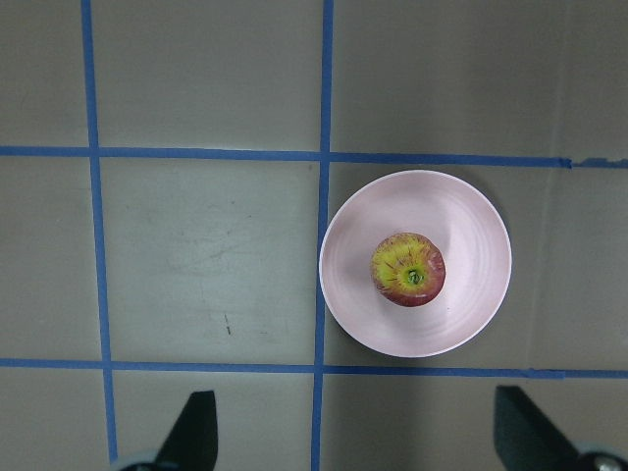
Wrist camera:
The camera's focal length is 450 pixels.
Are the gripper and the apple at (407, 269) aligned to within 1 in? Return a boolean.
false
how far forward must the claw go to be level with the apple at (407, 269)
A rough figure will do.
The apple at (407, 269) is 27 cm ahead.
